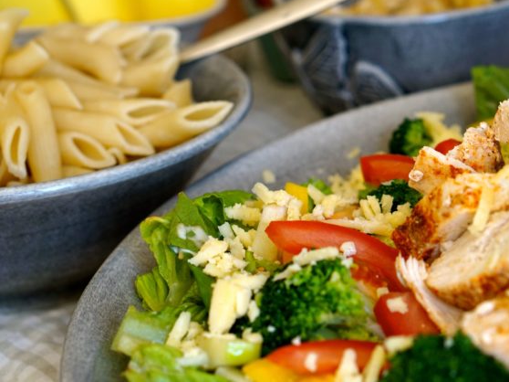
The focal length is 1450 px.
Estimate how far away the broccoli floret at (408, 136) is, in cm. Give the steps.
Edge pixels: (389, 142), (432, 142)
Real size ≈ 1.8 cm
Apparent size = 432 - 389 = 43 px
Distance = focal length · real size / apparent size = 1450 · 1.8 / 43 = 60.7 cm
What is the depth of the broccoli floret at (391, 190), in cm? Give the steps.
Edge pixels: (361, 199), (413, 188)
Real size ≈ 2.0 cm
Apparent size = √((413 - 361)² + (199 - 188)²) = 53 px
Distance = focal length · real size / apparent size = 1450 · 2.0 / 53 = 54.7 cm
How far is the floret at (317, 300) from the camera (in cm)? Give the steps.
Edge pixels: (250, 324), (366, 306)
Real size ≈ 3.8 cm
Apparent size = √((366 - 250)² + (324 - 306)²) = 117 px
Distance = focal length · real size / apparent size = 1450 · 3.8 / 117 = 47.1 cm
